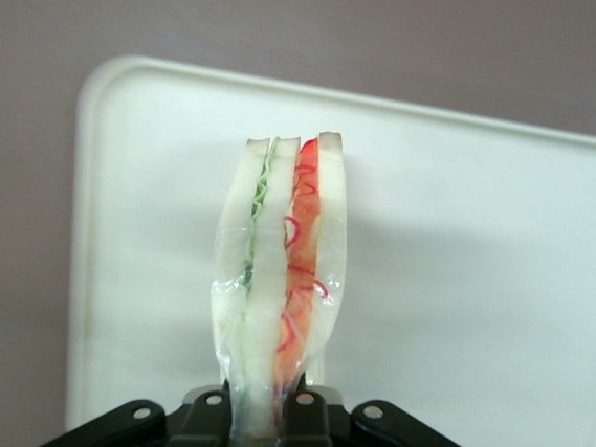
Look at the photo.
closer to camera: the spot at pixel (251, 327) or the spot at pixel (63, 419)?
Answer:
In the comparison between the spot at pixel (251, 327) and the spot at pixel (63, 419), the closer to the camera is the spot at pixel (251, 327).
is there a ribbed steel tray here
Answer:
no
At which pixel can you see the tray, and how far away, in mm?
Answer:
(488, 274), 264 millimetres
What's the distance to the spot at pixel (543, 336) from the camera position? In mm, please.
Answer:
The depth at the spot at pixel (543, 336) is 273 millimetres.
